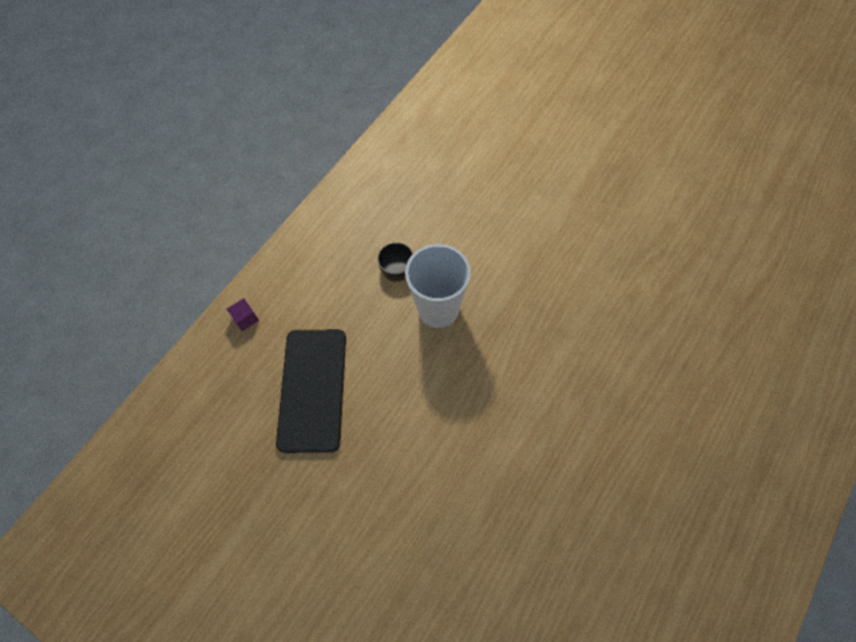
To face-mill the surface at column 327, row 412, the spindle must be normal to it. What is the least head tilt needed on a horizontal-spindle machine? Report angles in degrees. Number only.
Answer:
90
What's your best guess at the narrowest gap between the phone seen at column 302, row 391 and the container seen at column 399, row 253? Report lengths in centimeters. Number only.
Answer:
9.1
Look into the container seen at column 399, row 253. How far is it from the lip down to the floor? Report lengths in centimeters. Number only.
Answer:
2.3
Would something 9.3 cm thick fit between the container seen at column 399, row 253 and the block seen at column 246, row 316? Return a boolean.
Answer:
True
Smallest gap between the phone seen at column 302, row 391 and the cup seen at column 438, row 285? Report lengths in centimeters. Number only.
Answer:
9.4
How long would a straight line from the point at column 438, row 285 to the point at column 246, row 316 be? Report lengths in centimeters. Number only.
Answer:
24.0
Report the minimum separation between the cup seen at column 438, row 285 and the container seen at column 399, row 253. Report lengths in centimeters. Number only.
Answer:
3.0
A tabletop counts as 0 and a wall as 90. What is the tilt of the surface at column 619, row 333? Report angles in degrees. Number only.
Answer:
0
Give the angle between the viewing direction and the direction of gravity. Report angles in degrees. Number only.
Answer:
25
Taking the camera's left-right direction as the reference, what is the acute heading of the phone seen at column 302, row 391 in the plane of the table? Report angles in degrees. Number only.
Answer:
90
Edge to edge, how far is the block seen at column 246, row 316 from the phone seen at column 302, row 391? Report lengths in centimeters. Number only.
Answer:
4.5
